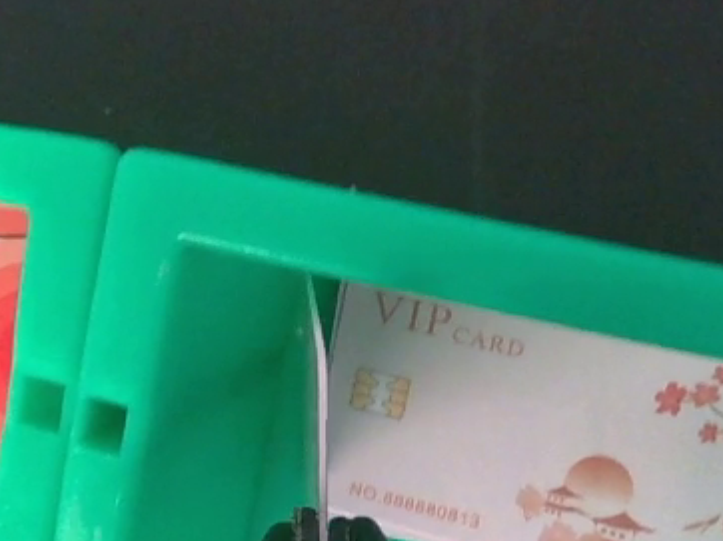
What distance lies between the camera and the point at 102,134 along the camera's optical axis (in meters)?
0.179

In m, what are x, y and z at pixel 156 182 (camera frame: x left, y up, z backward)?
(0.025, 0.011, -0.095)

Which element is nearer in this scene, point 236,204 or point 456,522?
point 236,204

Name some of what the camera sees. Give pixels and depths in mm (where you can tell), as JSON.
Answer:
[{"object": "thin whitish credit card", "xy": [324, 392]}, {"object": "VIP credit card", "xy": [550, 452], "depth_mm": 162}]

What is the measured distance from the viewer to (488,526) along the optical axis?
6.52 inches

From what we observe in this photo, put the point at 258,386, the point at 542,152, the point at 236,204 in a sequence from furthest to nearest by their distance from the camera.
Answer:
the point at 542,152 > the point at 258,386 > the point at 236,204

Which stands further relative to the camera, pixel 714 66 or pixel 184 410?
pixel 714 66

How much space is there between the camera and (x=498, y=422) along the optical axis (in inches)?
6.42

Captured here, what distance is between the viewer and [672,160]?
162 millimetres

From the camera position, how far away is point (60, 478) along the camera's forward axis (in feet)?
0.326

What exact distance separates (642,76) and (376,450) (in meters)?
0.094

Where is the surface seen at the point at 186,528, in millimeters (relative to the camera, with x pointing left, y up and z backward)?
(28, -41, -120)

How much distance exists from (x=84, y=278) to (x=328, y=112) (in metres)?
0.087

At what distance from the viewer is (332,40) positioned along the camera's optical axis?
17.1cm

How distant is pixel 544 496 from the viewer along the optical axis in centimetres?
16.3

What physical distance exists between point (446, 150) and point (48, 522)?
108mm

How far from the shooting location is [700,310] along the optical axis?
0.299 ft
